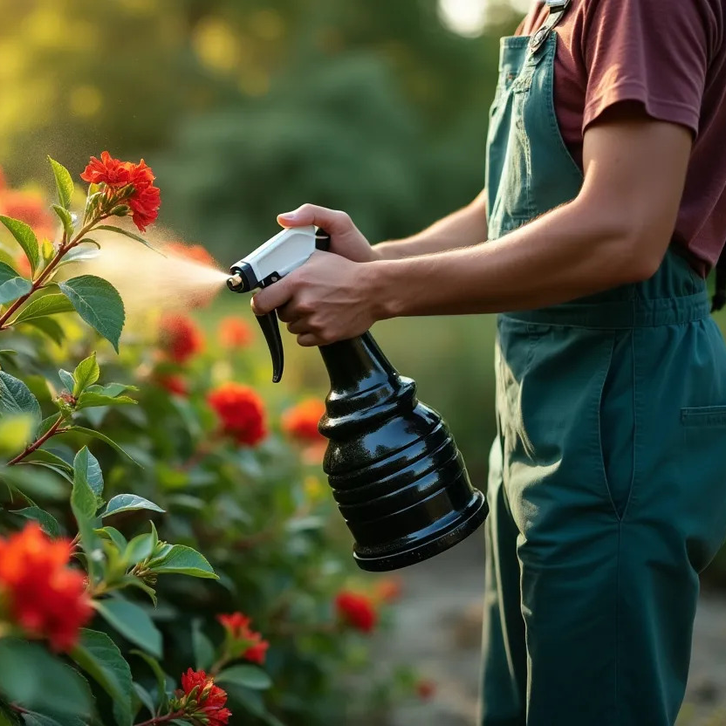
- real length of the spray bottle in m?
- 0.283 m
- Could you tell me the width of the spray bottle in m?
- 0.092 m
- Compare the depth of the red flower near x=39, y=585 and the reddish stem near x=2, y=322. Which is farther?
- the reddish stem
